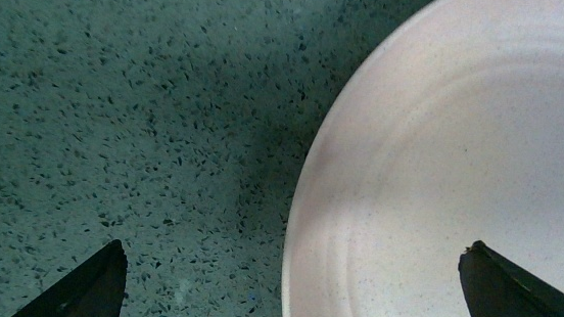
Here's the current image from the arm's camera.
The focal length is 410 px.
Lining my fingers up with the pink plate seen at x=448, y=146 takes a sideways move of 7.0 cm right.
The camera is separated from the pink plate by 16.6 cm.
